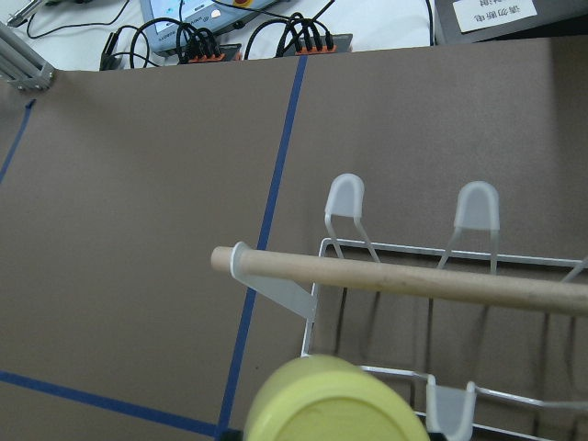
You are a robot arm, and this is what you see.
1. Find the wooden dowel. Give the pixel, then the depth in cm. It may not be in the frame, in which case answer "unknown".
413,280, 18.8 cm
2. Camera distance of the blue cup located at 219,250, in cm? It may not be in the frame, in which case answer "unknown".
unknown
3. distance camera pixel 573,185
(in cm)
35.3 cm.
